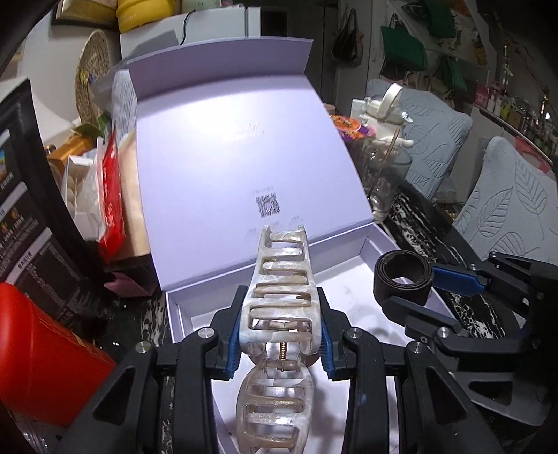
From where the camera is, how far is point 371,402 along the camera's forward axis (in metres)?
0.043

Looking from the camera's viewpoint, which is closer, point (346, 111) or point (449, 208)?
point (449, 208)

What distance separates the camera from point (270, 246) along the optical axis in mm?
127

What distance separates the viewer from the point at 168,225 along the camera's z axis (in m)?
0.168

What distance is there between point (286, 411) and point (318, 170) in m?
0.203

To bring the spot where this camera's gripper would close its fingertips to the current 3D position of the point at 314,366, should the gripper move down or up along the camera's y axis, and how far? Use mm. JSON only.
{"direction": "down", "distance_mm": 84}

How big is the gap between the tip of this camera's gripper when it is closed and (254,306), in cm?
4.2

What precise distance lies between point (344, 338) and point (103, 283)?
0.245 meters

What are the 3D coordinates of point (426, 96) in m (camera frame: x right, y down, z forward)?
(0.503, -0.473, 0.476)

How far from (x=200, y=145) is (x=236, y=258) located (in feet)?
0.374

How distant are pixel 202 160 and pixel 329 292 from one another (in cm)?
18.6

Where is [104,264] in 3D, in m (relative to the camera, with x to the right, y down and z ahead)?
(-0.186, 0.030, 0.173)

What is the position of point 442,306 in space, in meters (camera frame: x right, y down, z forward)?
(0.153, 0.066, 0.148)

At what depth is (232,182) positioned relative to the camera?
0.611 ft

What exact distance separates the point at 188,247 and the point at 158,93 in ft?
0.624

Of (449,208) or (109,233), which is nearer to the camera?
(109,233)

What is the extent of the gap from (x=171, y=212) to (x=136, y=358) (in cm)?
13.6

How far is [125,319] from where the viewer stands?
0.192 meters

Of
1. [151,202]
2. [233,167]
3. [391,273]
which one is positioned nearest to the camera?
[391,273]

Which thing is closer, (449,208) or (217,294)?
(217,294)

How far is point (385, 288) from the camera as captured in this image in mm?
120

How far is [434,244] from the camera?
0.273m

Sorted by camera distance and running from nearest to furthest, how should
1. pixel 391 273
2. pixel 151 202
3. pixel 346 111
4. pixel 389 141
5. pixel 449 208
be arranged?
pixel 391 273
pixel 151 202
pixel 389 141
pixel 449 208
pixel 346 111

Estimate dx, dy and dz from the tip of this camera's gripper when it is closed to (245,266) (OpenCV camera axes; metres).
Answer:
(-0.027, -0.010, 0.049)

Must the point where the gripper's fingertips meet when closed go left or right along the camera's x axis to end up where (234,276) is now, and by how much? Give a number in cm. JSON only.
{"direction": "left", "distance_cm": 3.7}

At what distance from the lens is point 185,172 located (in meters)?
0.178

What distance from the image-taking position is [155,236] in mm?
163
